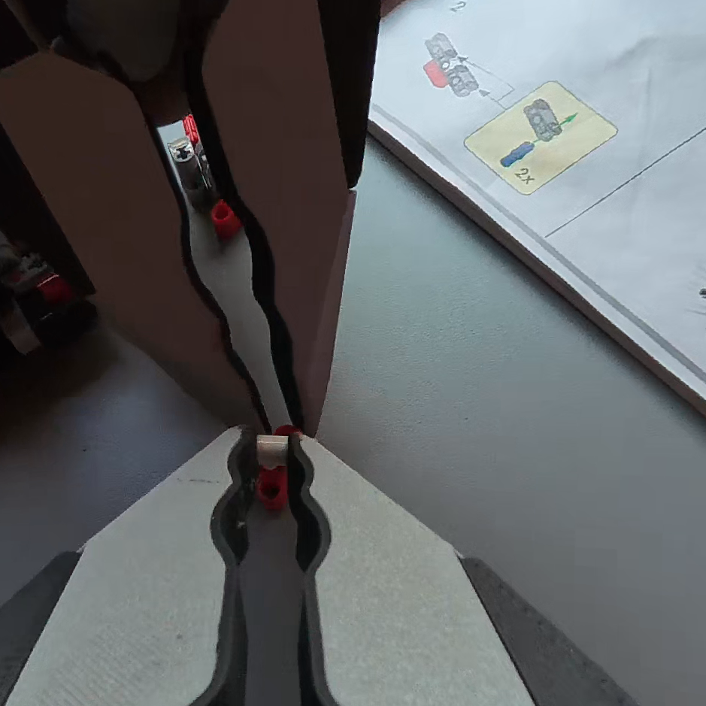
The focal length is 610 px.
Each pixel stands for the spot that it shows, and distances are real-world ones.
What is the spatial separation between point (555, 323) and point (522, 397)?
26 mm

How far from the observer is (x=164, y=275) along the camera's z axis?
13.4 centimetres

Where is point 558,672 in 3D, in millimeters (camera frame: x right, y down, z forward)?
(26, 40, 73)

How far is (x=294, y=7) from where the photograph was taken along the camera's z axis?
5.11 inches

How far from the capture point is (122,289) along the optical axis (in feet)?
0.430

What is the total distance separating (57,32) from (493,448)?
0.432 ft

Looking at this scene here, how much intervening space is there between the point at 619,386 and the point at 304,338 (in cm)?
8.8

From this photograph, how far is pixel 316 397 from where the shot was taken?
0.527 feet

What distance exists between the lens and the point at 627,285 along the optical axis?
0.623 feet

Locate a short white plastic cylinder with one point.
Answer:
[271, 450]

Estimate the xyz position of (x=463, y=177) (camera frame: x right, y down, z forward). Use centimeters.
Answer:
(3.2, -5.1, 21.7)

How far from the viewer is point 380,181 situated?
0.226 m

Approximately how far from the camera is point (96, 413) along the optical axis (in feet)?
0.598

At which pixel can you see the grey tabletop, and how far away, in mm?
(526, 480), 162 mm

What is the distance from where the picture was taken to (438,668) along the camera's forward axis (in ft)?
0.235
